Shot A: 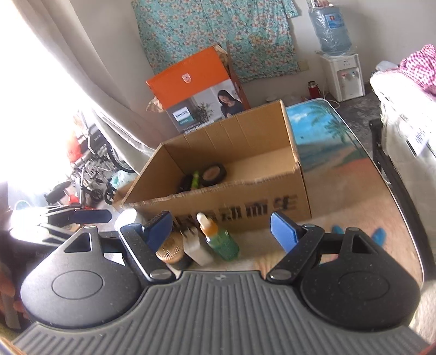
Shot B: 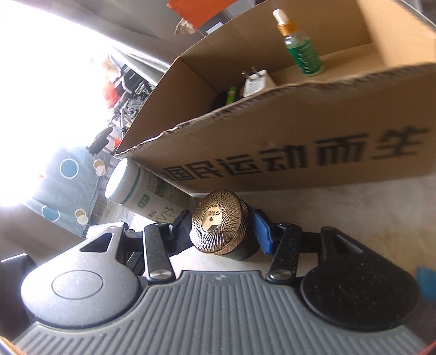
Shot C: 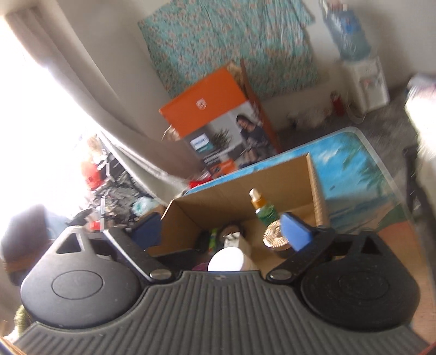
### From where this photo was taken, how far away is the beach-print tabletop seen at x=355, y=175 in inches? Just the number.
13.7

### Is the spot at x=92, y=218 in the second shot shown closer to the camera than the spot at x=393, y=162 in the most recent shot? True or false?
false

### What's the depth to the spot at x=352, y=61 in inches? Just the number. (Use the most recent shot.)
41.6

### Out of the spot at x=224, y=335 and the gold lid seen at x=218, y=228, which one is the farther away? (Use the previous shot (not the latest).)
gold lid seen at x=218, y=228

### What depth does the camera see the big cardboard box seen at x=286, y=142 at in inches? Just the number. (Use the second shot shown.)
4.6

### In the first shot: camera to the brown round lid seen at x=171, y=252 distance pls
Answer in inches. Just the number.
11.8

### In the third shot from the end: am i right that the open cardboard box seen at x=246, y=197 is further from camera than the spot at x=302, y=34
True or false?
false

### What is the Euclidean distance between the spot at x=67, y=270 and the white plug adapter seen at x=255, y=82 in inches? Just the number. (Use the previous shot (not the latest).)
9.5

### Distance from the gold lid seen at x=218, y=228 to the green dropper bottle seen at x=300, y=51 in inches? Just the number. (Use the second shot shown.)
8.8

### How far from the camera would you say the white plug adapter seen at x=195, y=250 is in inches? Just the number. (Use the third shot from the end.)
11.2

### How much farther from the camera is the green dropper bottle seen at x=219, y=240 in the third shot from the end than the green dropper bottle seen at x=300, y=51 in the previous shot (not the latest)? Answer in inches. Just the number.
2.2

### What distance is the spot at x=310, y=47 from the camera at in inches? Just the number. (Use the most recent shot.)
49.2

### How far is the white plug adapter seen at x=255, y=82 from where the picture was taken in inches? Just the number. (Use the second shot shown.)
8.8

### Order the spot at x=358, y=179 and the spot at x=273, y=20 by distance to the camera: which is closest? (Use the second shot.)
spot at x=358, y=179

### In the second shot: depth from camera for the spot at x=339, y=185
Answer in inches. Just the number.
5.9

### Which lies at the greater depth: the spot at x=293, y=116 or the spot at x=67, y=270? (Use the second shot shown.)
spot at x=293, y=116

